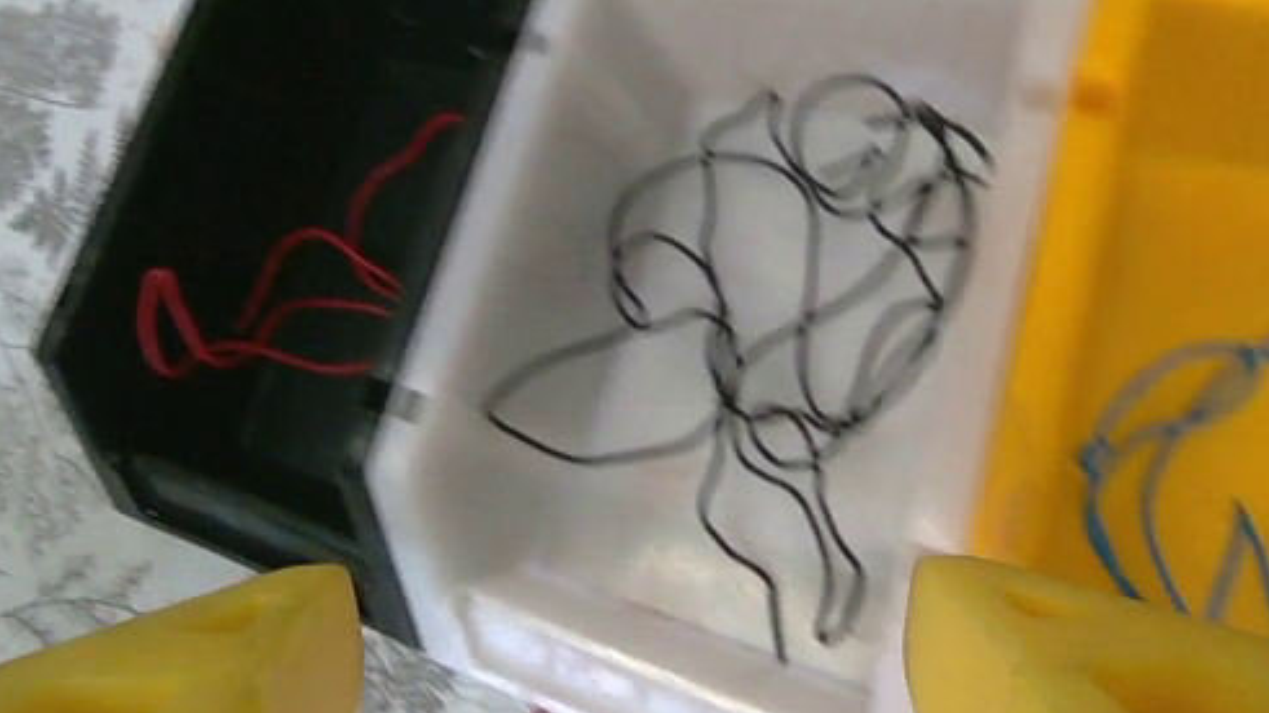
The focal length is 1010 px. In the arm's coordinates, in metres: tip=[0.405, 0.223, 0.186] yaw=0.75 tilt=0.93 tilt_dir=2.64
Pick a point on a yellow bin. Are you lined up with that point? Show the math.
Yellow bin: at (1247, 166)
Where the gripper would land if it went straight down: (906, 646)
Gap right in the picture ≈ 0.094 m
Gap up in the picture ≈ 0.102 m
Picture right, in the arm's axes = (cos(yaw), sin(yaw)) = (cos(0.75), sin(0.75)) = (0.732, 0.682)
Picture up, in the arm's axes = (-sin(yaw), cos(yaw)) = (-0.682, 0.732)
Move = gap right · picture right + gap up · picture up = 0.094 · (0.732, 0.682) + 0.102 · (-0.682, 0.732) = (-0.001, 0.139) m
New position = tip + move = (0.405, 0.223) + (-0.001, 0.139) = (0.404, 0.362) m
Length of the move = √((-0.001)² + 0.139²) = 0.139 m
Lined up (within 0.02 m)? 0.139 ≥ 0.02, so no
